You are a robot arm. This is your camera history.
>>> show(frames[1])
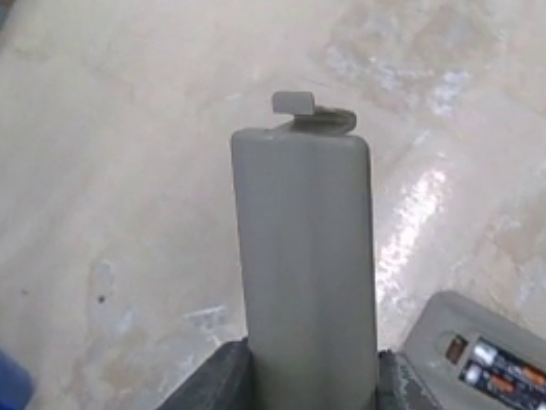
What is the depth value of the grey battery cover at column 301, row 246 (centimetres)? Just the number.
12.4
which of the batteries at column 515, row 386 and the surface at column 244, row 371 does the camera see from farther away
batteries at column 515, row 386
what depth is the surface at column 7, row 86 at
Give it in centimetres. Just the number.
44.4
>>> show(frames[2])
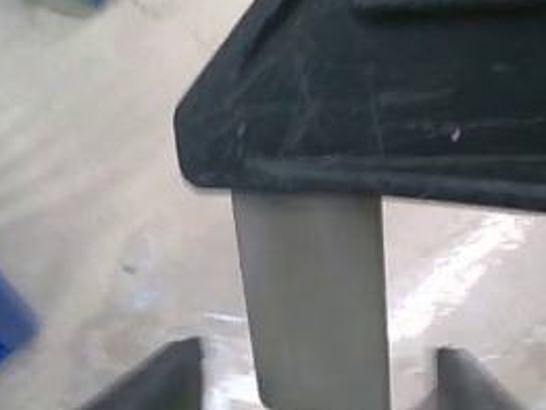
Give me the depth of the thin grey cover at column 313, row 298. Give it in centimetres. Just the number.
12.4
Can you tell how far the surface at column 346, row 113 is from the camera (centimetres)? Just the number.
10.2
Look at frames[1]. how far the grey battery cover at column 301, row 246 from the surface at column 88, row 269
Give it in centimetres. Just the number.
28.9
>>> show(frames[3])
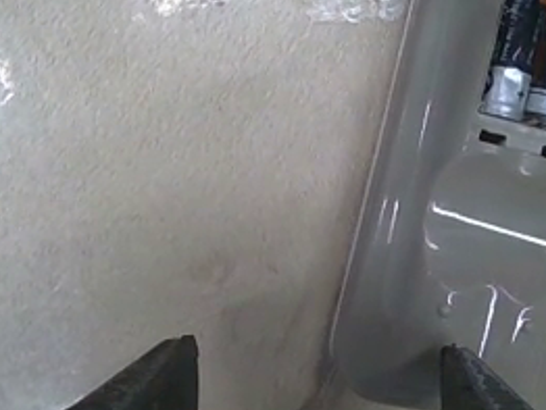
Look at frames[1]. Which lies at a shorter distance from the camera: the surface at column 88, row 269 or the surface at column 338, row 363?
surface at column 338, row 363
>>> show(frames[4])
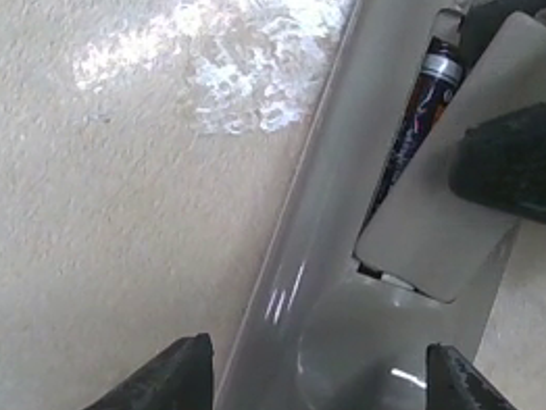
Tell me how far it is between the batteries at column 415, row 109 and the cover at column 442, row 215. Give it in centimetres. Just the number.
2.2
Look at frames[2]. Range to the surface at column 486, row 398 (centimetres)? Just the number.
11.0
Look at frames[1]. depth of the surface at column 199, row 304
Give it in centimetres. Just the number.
38.3
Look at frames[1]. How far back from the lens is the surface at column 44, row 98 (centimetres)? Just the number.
43.8
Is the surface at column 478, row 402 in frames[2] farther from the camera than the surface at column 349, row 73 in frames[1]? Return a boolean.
False
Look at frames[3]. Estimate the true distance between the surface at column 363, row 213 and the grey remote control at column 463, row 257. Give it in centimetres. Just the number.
2.3
